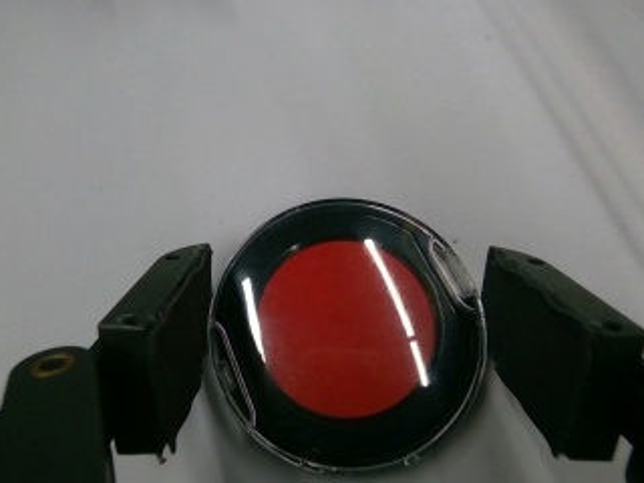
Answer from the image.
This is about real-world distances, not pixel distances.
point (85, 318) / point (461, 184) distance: 0.103 meters
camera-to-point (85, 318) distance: 0.105 meters
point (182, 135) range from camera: 0.125 meters
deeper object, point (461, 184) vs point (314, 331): point (461, 184)
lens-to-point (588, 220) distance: 0.118 meters
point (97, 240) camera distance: 0.113 meters
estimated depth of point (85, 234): 0.113 meters
